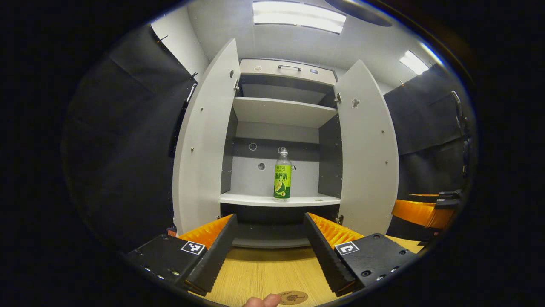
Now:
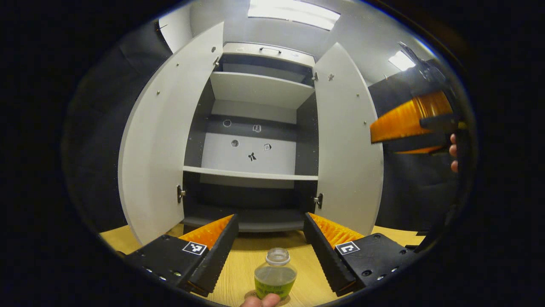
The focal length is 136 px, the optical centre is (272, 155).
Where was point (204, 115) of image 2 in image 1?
[229, 139]
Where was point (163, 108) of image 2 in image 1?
[199, 160]
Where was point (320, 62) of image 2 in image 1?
[342, 81]
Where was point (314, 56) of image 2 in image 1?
[332, 70]
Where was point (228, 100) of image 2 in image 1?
[250, 122]
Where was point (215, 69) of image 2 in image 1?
[236, 93]
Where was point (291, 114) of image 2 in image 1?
[313, 134]
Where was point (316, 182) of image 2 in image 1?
[338, 206]
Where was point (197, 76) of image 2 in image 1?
[223, 106]
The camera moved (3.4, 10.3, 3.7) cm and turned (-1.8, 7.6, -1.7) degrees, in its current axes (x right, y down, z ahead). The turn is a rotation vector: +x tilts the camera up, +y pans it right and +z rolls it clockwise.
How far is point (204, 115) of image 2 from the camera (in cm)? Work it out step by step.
Same point in image 1: (229, 139)
Lens distortion: too large to triangulate
Depth by eye ≈ 52.3 cm
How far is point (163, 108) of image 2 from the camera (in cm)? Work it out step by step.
Same point in image 1: (199, 160)
Lens distortion: too large to triangulate
Depth by eye ≈ 19.1 cm
